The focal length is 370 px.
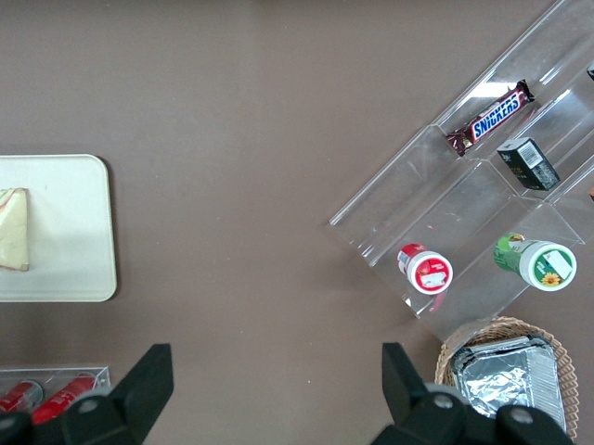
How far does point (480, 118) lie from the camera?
1.700ft

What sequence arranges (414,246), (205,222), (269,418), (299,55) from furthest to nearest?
(269,418)
(205,222)
(299,55)
(414,246)

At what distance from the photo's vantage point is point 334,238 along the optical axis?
62.2cm

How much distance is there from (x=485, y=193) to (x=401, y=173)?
0.462ft

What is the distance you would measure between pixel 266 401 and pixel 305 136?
476 millimetres

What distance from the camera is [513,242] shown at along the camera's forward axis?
0.44 meters

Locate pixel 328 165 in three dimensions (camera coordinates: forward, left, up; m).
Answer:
(0.606, -0.042, 0.089)

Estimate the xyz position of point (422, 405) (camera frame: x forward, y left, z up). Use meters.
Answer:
(0.099, -0.032, -0.050)

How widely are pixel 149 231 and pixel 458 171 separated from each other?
0.52 meters

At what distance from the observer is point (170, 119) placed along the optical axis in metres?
0.60

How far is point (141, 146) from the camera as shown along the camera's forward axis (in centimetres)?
61.3

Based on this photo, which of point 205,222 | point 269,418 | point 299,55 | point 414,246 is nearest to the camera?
point 414,246

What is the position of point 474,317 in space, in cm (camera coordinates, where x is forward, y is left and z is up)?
(58.0, -26.9, -15.3)

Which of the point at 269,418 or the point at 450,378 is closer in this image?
the point at 450,378

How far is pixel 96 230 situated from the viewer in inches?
24.95

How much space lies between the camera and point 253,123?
0.60m

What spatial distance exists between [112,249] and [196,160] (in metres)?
0.21

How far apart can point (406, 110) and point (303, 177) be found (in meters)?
0.20

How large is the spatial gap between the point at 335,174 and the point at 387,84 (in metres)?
0.16

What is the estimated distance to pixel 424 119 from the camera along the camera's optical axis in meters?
0.59

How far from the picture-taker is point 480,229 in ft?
1.99

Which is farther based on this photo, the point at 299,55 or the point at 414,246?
the point at 299,55

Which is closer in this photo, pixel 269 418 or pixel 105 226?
pixel 105 226
